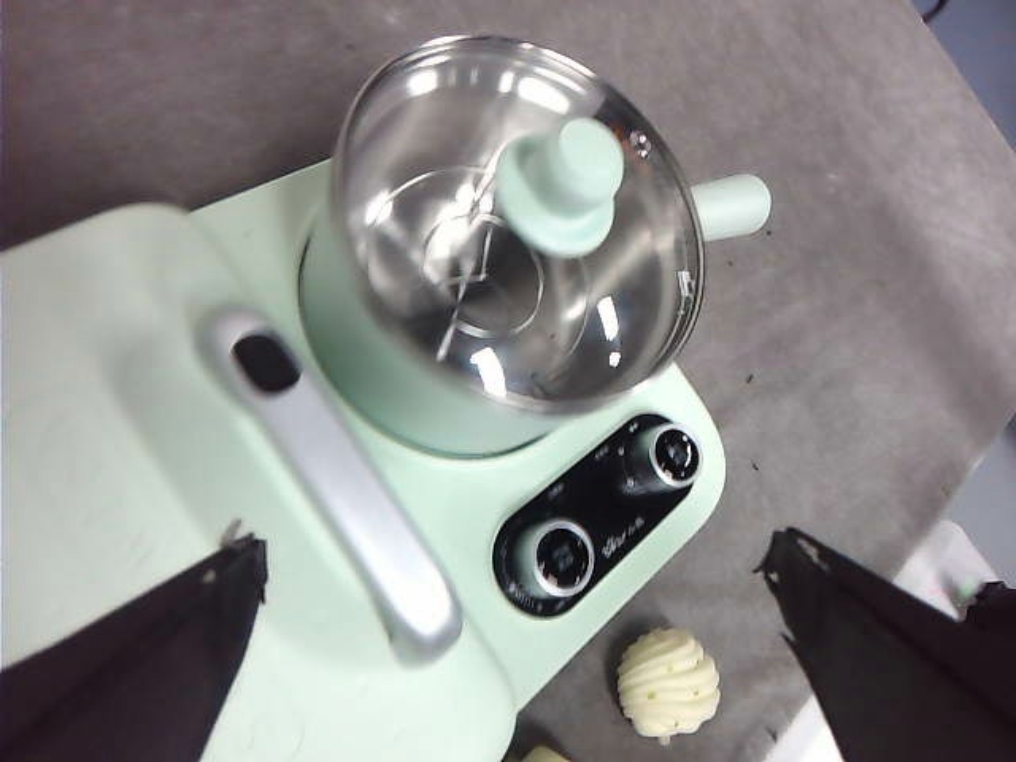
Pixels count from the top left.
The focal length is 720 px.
(1) The knob @ (556, 554) less wide than 1 centimeter? Format: JSON
Solution: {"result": false}
